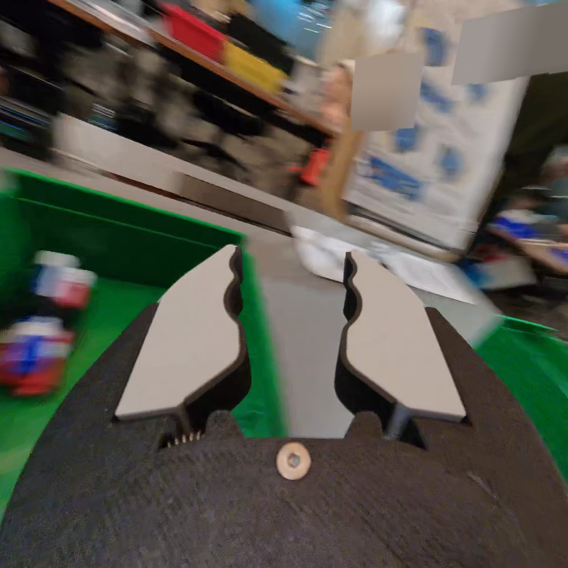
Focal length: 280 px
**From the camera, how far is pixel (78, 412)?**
0.066 metres

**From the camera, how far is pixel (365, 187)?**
0.431 metres

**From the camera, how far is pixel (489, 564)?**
0.040 metres

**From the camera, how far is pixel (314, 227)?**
0.687 metres

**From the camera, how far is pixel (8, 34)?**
1.578 metres

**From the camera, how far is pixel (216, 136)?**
2.066 metres

